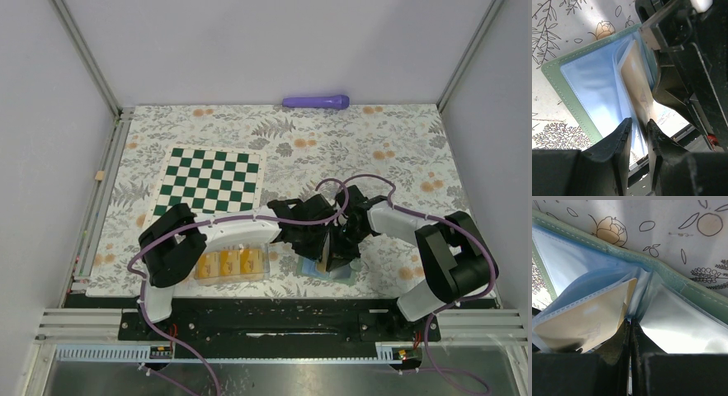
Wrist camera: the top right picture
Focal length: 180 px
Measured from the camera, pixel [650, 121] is 0.133 m away.
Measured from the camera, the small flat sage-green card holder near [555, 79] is 0.151 m away.
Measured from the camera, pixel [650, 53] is 0.162 m away.
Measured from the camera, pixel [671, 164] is 0.041 m away.
